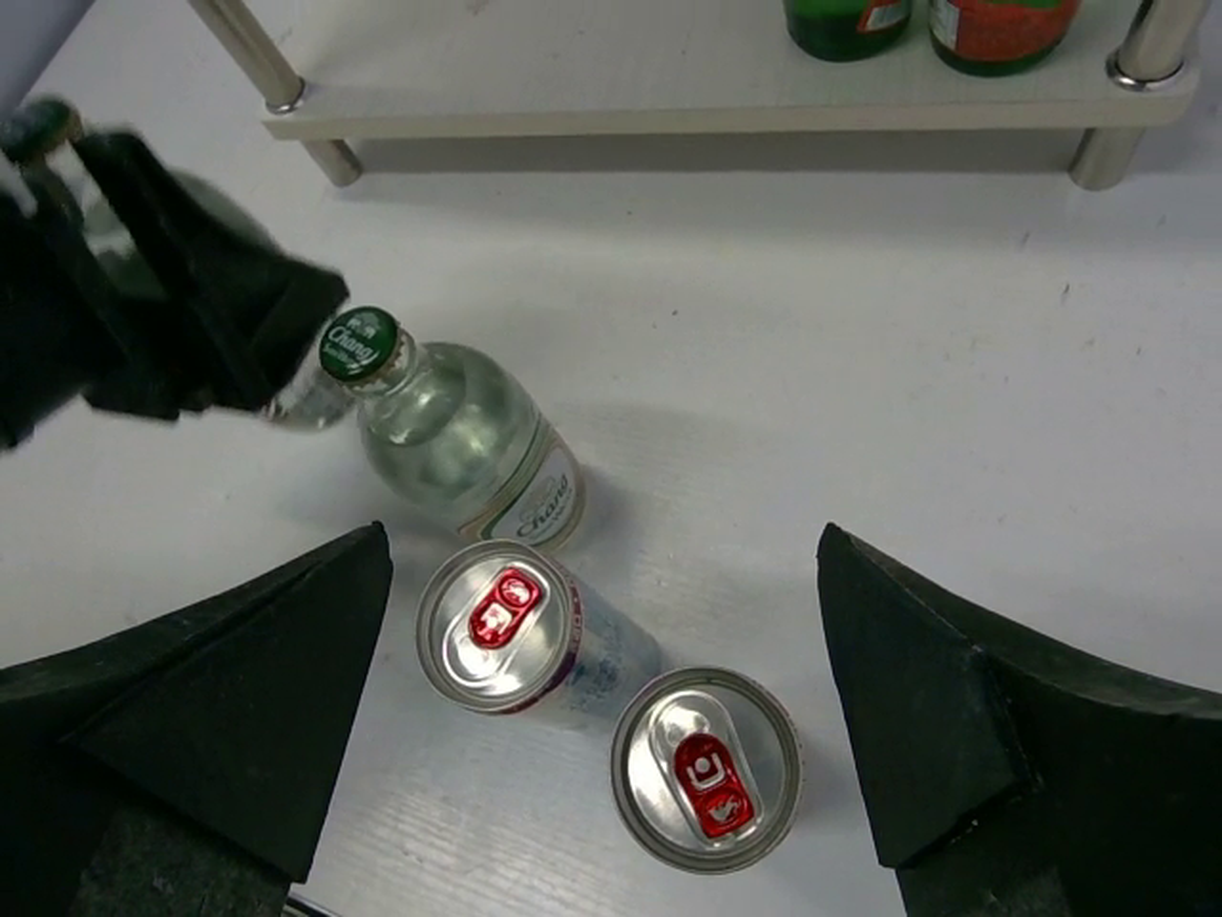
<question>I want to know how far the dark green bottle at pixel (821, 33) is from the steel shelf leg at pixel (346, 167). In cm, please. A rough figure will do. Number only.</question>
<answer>32</answer>
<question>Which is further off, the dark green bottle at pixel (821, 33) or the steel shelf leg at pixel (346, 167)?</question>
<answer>steel shelf leg</answer>
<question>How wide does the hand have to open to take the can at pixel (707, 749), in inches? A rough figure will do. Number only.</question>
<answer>2</answer>
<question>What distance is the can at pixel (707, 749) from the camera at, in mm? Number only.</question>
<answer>196</answer>
